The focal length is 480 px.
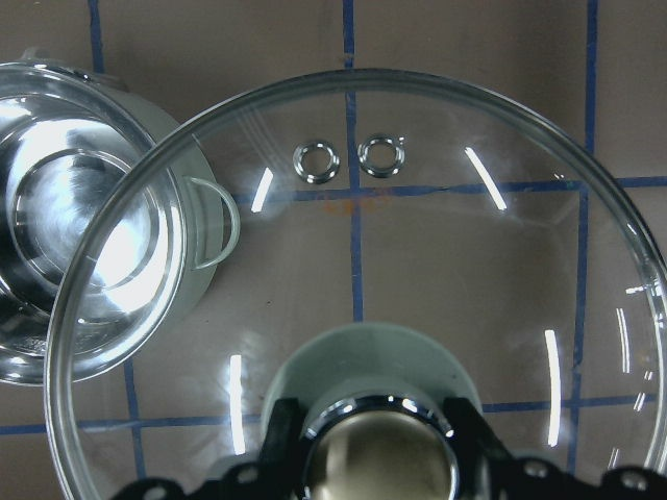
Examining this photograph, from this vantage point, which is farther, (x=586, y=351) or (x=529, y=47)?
(x=586, y=351)

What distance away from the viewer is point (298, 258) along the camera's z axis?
49.6cm

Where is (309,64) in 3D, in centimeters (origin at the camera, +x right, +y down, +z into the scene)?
(-3.0, -17.8, 46.8)

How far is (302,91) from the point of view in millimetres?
183

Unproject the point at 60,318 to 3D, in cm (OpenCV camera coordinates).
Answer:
(-10.3, 2.6, 17.7)

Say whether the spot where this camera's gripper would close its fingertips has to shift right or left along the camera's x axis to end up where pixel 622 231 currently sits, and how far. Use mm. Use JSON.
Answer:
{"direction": "right", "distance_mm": 98}

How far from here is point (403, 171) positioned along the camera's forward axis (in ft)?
1.560

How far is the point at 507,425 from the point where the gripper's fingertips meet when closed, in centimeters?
42.6

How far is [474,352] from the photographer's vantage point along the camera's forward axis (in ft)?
1.687

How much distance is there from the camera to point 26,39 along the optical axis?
459 millimetres

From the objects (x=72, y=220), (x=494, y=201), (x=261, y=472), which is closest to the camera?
(x=261, y=472)

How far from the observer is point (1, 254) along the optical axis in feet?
1.437

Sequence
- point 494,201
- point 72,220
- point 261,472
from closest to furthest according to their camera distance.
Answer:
point 261,472
point 72,220
point 494,201

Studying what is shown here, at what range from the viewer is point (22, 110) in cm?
38.6

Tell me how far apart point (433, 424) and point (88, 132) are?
1.317 ft

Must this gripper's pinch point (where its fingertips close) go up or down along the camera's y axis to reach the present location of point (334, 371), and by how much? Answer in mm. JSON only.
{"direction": "up", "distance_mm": 22}

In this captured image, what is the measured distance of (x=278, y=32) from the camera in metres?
0.464

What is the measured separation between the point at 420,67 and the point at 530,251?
218 millimetres

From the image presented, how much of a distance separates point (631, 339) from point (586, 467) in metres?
0.160

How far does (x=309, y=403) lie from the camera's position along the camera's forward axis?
142 millimetres

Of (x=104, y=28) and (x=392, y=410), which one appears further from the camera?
(x=104, y=28)

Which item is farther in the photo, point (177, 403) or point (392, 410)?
point (177, 403)

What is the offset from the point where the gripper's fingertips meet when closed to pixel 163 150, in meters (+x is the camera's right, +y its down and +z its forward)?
(-0.077, -0.096, 0.021)

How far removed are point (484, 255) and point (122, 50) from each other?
41.2cm

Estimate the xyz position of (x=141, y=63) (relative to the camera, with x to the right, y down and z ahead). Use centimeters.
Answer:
(-19.2, -17.8, 46.5)

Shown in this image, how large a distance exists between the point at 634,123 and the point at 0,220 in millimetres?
615

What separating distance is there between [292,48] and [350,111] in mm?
102
